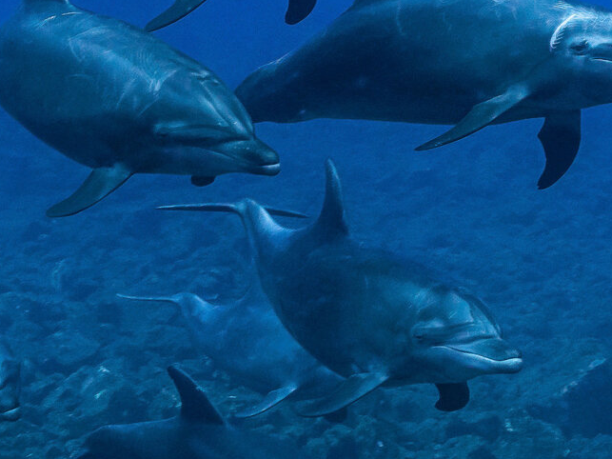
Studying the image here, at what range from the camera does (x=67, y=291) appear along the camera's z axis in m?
11.2

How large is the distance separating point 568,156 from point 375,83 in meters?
0.98

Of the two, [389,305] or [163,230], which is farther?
[163,230]

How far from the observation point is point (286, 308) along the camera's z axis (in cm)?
443

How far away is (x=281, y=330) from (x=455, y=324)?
10.8 ft

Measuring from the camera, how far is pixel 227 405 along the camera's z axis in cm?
790

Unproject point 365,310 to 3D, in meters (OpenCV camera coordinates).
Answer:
(0.28, 0.38, 3.91)

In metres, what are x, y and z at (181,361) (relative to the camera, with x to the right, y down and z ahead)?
(-1.35, 1.42, 9.02)

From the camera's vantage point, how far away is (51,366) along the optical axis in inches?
354

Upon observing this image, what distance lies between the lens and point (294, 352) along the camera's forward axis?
659 centimetres

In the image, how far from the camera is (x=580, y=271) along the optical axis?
12888mm

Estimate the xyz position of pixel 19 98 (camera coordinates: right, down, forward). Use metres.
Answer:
(-1.29, -0.59, 3.71)

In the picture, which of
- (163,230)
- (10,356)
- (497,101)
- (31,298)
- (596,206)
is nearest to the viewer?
(497,101)

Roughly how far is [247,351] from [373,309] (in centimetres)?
336

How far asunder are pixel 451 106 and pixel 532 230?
1175 centimetres

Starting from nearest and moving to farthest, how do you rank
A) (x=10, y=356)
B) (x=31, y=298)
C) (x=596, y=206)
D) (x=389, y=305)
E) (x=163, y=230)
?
1. (x=389, y=305)
2. (x=10, y=356)
3. (x=31, y=298)
4. (x=163, y=230)
5. (x=596, y=206)

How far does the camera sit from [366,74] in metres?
3.69

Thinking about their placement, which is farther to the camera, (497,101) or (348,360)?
(348,360)

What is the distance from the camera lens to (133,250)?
12726 mm

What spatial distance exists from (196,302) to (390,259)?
4.13 meters

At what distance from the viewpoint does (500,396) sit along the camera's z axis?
8.53m

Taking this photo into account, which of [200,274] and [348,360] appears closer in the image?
[348,360]

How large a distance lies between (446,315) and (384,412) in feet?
14.6
